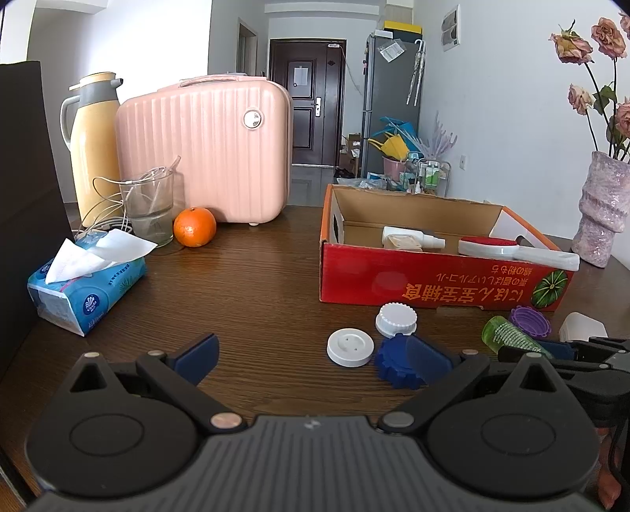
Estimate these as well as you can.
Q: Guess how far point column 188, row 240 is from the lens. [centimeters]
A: 38.9 cm
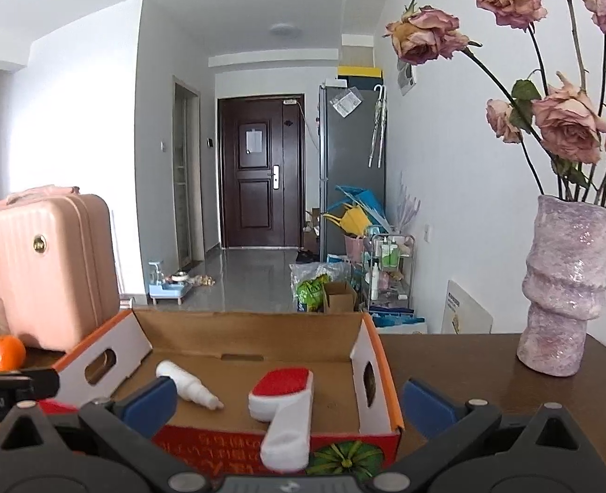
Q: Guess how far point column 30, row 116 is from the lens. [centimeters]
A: 236.2 cm
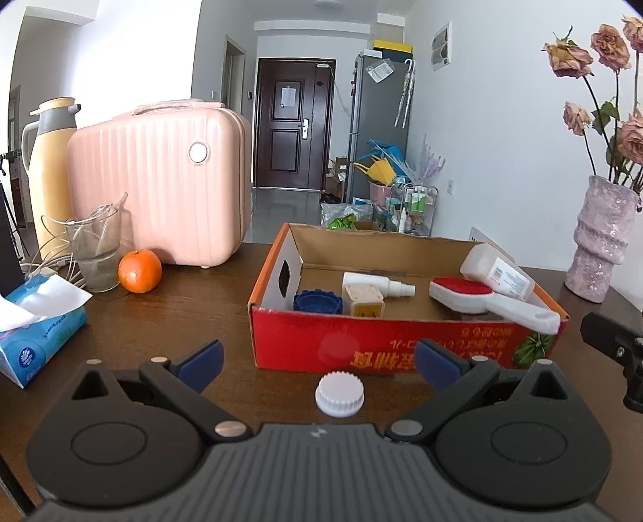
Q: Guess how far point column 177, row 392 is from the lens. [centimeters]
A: 7.2 cm
